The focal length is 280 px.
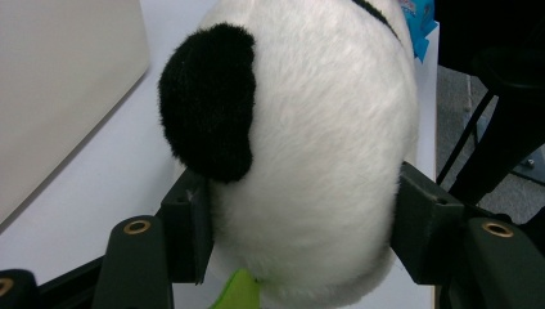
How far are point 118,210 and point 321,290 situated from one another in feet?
0.58

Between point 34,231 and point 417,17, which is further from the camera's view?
point 417,17

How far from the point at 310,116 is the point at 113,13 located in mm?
225

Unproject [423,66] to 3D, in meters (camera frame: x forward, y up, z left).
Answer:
(0.371, 0.118, -0.202)

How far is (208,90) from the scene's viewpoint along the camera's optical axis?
6.3 centimetres

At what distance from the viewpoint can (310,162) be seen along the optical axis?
0.07 metres

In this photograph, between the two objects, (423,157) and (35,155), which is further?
(423,157)

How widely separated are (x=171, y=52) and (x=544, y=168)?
5.403 ft

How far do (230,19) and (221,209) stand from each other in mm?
53

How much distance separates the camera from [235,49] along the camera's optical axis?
0.06 meters

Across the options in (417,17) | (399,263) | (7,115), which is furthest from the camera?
(417,17)

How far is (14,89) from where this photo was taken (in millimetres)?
160

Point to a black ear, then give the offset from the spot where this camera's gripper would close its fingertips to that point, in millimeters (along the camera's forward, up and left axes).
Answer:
(208,104), offset (-50, 19, 24)

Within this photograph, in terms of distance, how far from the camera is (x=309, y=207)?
6.9 cm

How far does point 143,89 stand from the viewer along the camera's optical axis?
11.12 inches

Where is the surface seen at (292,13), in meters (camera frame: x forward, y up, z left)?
(0.070, 0.035, -0.005)

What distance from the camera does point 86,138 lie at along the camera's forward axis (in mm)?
239

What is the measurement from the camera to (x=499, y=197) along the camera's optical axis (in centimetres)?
113.7
